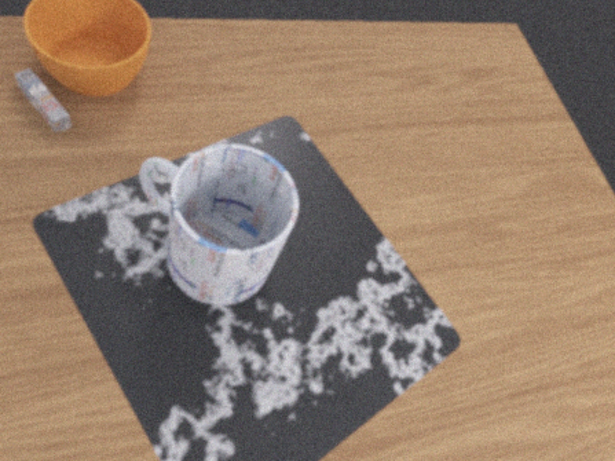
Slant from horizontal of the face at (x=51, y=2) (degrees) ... 83
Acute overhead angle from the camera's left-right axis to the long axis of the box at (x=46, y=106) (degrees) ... 47
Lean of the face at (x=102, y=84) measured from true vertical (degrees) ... 17
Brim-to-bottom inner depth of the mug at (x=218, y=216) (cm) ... 11
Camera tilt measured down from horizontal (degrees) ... 59
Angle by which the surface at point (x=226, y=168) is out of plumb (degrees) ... 0
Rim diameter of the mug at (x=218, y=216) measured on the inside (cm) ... 9
